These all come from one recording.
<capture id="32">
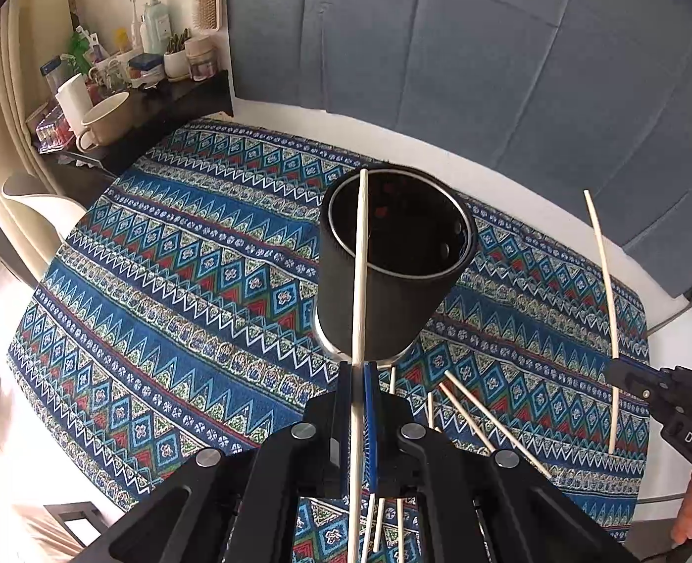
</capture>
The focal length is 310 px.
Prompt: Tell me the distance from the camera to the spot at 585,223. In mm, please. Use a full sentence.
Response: The camera sees the spot at 585,223 at a depth of 468 mm.

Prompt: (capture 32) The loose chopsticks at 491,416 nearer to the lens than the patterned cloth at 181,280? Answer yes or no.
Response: yes

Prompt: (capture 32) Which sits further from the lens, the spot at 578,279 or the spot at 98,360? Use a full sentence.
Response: Comparing the spot at 98,360 with the spot at 578,279, the object at greater depth is the spot at 578,279.

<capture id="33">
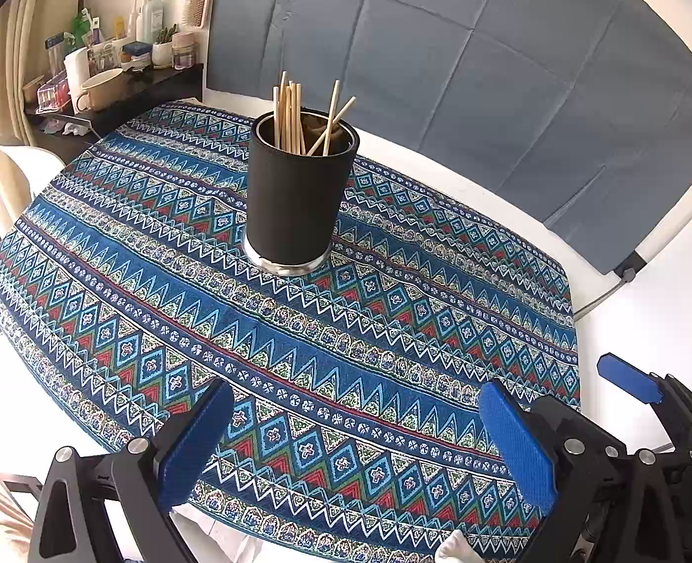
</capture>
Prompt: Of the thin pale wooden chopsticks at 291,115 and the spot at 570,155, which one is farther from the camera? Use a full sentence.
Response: Between the spot at 570,155 and the thin pale wooden chopsticks at 291,115, the greater distance from the camera belongs to the spot at 570,155.

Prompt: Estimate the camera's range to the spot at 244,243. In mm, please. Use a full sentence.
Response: The camera depth at the spot at 244,243 is 379 mm.

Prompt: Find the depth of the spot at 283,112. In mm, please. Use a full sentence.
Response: The camera's distance to the spot at 283,112 comes out to 284 mm.

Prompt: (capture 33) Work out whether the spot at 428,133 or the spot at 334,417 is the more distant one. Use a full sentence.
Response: Between the spot at 428,133 and the spot at 334,417, the object deeper in the scene is the spot at 428,133.

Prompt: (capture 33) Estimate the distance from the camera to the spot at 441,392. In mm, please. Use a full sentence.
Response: From the look of it, the spot at 441,392 is 331 mm from the camera.

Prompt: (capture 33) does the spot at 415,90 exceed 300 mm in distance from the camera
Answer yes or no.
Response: yes

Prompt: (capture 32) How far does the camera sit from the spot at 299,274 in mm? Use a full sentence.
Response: Relative to the camera, the spot at 299,274 sits at a depth of 356 mm.

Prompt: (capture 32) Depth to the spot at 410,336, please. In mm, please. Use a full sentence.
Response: The range from the camera to the spot at 410,336 is 266 mm.

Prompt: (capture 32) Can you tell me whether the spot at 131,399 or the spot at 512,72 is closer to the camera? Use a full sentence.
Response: Measured from the camera, the closer of the spot at 131,399 and the spot at 512,72 is the spot at 131,399.

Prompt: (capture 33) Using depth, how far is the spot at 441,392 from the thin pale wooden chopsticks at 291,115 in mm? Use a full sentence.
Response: A straight line from the spot at 441,392 to the thin pale wooden chopsticks at 291,115 would be 356 mm long.

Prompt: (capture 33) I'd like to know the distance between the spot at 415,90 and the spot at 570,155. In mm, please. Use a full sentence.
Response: distance from the spot at 415,90 to the spot at 570,155 is roughly 342 mm

